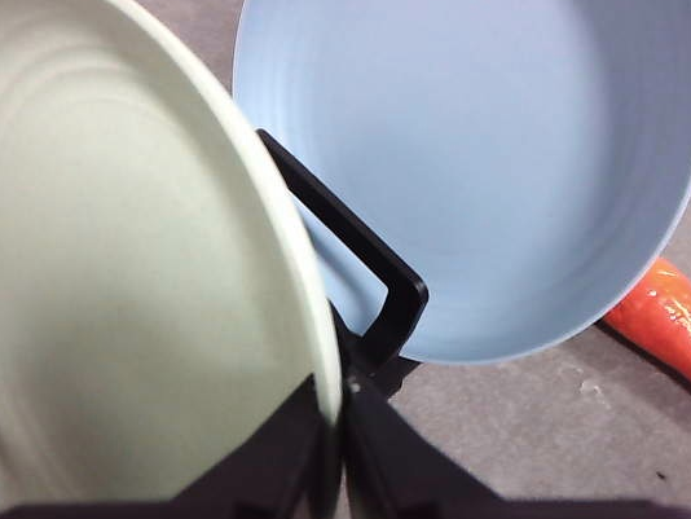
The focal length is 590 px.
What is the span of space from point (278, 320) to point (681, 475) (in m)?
0.236

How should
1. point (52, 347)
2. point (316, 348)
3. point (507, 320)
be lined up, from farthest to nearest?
1. point (507, 320)
2. point (52, 347)
3. point (316, 348)

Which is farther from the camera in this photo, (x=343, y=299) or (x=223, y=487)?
(x=343, y=299)

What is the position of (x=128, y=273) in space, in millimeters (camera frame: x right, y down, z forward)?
(-57, 4, 154)

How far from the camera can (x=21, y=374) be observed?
19.3 cm

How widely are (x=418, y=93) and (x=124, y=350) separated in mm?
160

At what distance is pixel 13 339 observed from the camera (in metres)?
0.191

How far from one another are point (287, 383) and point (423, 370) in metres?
0.167

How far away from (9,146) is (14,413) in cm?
9.1

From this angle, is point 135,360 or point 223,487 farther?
point 135,360

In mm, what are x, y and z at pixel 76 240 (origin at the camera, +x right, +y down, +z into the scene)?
(-75, -5, 163)

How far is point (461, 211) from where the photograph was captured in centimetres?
24.5

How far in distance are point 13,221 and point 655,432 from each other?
0.936ft

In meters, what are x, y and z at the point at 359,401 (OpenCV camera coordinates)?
(0.003, 0.027, 0.111)

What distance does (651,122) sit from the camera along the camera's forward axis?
0.189 metres

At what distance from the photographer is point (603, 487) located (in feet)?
0.871

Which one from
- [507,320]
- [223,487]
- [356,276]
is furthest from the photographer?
[356,276]

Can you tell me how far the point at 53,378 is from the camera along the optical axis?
18.3cm

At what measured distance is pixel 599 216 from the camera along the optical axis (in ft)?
0.676

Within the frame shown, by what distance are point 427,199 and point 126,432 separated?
15.1 centimetres

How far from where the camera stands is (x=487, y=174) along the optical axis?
236mm

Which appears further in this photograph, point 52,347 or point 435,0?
point 435,0

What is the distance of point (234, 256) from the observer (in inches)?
5.30
